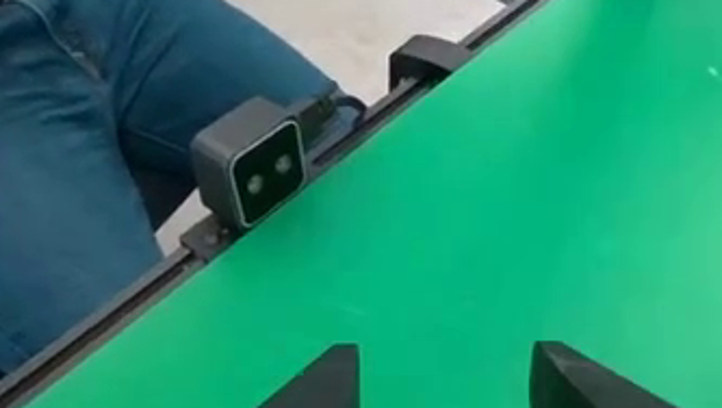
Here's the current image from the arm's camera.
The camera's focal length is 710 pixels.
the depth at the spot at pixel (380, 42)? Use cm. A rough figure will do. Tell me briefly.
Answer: 173 cm, roughly.
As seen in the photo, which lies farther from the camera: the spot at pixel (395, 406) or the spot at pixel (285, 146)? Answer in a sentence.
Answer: The farther one is the spot at pixel (285, 146).
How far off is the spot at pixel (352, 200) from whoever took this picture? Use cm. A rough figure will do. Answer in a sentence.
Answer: The camera is 34 cm from the spot at pixel (352, 200).
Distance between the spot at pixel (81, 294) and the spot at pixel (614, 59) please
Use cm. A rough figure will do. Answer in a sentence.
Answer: I'd say 46 cm.
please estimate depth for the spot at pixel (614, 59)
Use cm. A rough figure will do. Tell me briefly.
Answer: Estimated at 42 cm.
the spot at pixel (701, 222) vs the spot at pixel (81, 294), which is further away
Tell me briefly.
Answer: The spot at pixel (81, 294).
